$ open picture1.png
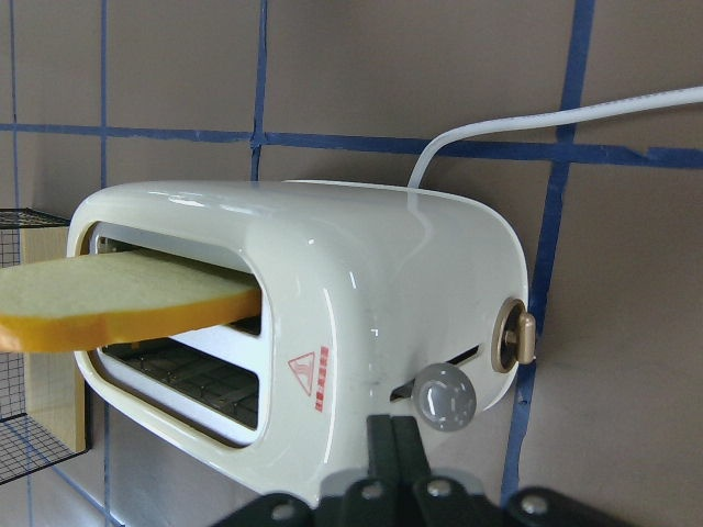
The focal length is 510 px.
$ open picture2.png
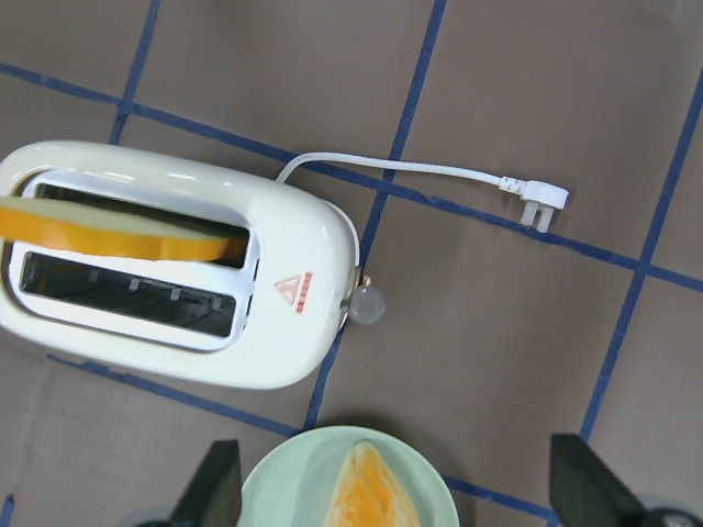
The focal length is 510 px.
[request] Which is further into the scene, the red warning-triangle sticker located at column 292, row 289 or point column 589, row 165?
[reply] Point column 589, row 165
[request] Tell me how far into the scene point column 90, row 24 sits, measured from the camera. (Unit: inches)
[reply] 17.8 inches
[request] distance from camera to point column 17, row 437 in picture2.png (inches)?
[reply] 18.7 inches
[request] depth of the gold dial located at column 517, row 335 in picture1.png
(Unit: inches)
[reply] 10.2 inches
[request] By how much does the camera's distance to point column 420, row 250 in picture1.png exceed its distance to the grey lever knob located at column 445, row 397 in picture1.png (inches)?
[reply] 1.3 inches
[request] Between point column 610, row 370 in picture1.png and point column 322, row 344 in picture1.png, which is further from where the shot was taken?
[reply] Point column 610, row 370 in picture1.png
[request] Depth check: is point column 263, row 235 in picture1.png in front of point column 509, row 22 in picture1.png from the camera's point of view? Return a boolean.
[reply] True
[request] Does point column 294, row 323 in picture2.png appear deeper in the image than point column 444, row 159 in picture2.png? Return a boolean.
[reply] False
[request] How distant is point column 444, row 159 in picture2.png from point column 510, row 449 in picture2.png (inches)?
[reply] 10.4 inches
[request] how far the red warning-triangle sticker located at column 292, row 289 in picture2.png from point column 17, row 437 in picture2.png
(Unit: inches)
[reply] 14.3 inches
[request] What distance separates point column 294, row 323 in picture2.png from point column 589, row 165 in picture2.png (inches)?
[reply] 12.0 inches
